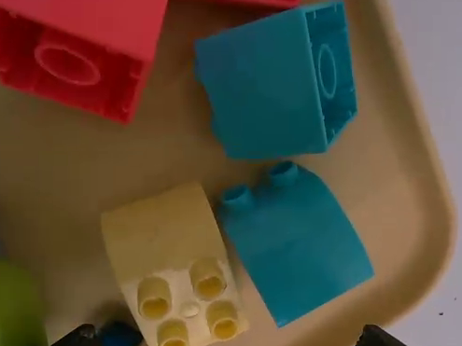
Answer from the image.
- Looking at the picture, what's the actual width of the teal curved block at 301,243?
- About 1.3 inches across.
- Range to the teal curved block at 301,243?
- 4.0 inches from the camera.
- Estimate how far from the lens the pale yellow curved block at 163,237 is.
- The pale yellow curved block at 163,237 sits about 4.1 inches away.
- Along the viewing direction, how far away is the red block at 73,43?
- 2.8 inches.
